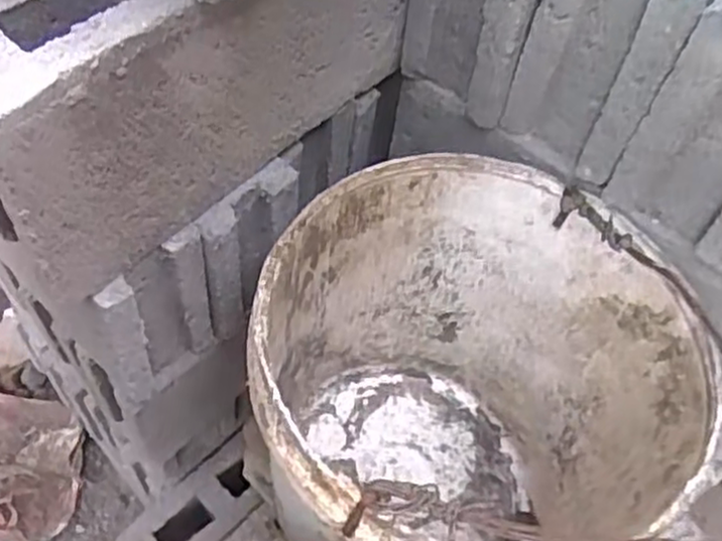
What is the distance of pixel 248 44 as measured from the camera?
1.491 ft

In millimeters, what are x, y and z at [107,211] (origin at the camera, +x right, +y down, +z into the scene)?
(-163, -38, 449)

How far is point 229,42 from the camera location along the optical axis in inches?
17.28

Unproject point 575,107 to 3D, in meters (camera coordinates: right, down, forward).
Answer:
(0.149, -0.119, 0.557)

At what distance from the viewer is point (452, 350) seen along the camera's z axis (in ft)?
2.689

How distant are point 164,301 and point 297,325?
134 mm

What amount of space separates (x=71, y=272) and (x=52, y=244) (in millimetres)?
33

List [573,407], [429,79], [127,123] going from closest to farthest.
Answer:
[127,123] → [429,79] → [573,407]

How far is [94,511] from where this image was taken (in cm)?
130.3

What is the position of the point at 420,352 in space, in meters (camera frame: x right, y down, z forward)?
(0.059, 0.088, 0.844)

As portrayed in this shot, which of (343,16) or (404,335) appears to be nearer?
(343,16)

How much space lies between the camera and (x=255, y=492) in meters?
0.995

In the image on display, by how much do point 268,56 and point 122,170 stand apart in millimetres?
127

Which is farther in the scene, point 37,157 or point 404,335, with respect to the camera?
point 404,335

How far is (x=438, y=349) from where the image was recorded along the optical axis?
2.718 ft

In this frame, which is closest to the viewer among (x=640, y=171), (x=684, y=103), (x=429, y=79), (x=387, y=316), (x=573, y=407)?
(x=684, y=103)

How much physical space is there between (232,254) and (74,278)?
150 mm

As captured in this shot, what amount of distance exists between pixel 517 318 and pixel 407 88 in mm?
241

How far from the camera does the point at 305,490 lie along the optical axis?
1.578 ft

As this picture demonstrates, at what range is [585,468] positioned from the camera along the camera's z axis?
0.694 meters

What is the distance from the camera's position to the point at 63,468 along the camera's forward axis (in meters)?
1.309

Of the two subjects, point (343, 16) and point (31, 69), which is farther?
point (343, 16)

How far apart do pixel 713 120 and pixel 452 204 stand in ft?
0.690
